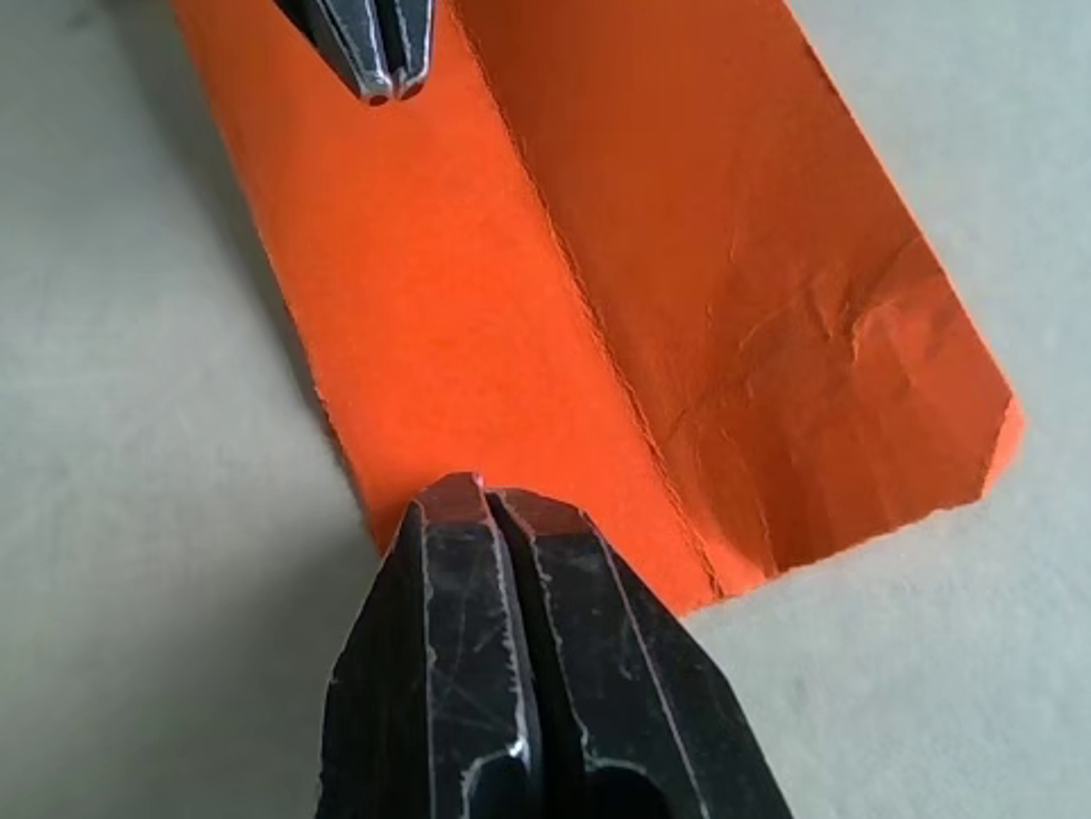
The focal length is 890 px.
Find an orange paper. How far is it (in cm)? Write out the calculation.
Position in the image: (618, 273)
Edge pixels: (283, 287), (826, 74)
Span in the image = sqrt((826 - 283)^2 + (287 - 74)^2) = 583 px
True span ≈ 7.3 cm
Depth = focal length * true span / span in the image = 890 * 7.3 / 583 = 11.1 cm
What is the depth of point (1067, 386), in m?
0.114
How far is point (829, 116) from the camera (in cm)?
10.6
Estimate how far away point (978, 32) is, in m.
0.136
